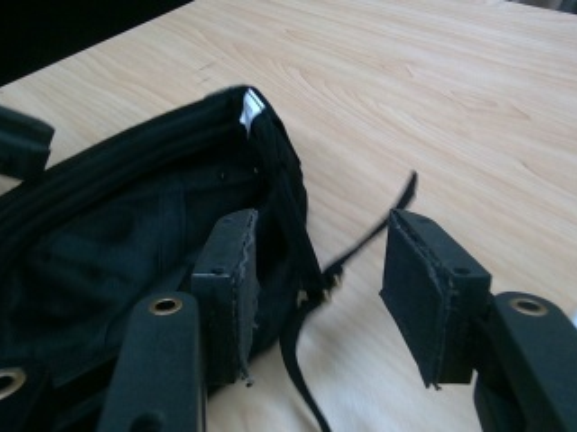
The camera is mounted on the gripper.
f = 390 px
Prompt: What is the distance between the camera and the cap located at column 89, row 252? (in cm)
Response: 22.0 cm

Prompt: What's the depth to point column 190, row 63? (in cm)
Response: 38.5 cm

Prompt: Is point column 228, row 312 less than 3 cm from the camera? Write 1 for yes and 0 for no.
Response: 0

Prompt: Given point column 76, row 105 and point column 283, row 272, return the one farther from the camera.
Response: Point column 76, row 105

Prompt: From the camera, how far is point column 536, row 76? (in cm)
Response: 31.9 cm

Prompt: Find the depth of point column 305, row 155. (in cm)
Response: 27.8 cm

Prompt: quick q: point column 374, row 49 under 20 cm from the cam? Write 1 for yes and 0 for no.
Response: 0

